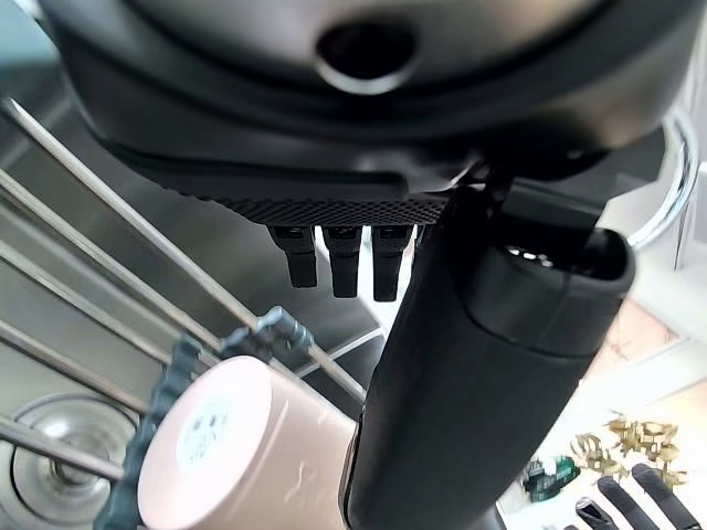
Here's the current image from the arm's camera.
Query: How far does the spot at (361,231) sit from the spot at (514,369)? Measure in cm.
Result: That's roughly 9 centimeters.
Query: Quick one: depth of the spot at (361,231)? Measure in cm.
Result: 14 centimeters or so.
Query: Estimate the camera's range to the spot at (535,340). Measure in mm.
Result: Maybe 65 millimeters.
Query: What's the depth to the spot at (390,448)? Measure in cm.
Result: About 9 centimeters from the camera.
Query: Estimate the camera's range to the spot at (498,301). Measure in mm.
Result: 64 millimeters.
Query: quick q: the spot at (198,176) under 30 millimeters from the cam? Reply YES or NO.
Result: NO
